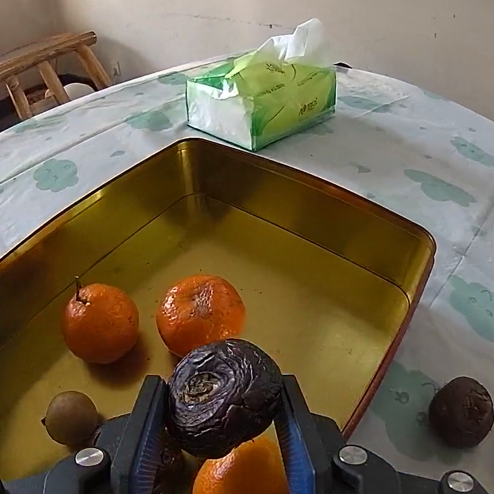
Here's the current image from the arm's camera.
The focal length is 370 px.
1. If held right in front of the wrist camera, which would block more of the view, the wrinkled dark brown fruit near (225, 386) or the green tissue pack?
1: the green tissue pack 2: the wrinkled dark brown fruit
1
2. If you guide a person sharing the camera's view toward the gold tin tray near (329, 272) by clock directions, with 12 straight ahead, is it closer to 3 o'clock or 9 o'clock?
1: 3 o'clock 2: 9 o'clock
1
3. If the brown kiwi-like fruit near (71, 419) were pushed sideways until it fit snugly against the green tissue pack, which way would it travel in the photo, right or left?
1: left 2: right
2
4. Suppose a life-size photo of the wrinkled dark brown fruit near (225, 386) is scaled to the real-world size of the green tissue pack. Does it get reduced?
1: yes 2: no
2
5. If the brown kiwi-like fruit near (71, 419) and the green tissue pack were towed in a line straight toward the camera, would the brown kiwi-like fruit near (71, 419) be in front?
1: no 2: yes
2
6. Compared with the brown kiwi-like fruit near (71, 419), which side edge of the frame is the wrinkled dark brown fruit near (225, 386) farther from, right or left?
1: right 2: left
2
